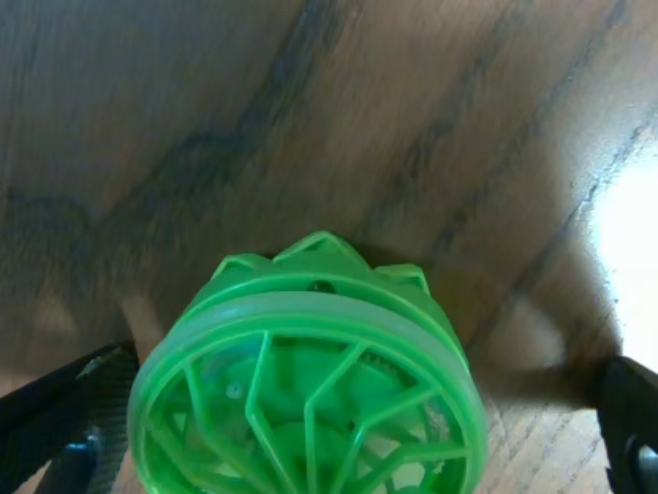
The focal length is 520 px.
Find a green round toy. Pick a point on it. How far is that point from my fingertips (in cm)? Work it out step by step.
Where the fingertips would meet: pixel (359, 395), depth ≈ 9.5 cm
Green round toy: pixel (304, 393), depth ≈ 6.7 cm
Forward = object depth - fingertip depth = 6.7 - 9.5 = -2.8 cm
Right of the fingertips ≈ -0.7 cm
Down from the fingertips ≈ -1.0 cm
Straight-line distance = √(forward² + right² + down²) = √((-2.8)² + (-0.7)² + (-1.0)²) = 3.1 cm
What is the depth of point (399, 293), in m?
0.073
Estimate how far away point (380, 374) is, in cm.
6.8
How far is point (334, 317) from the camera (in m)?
0.065
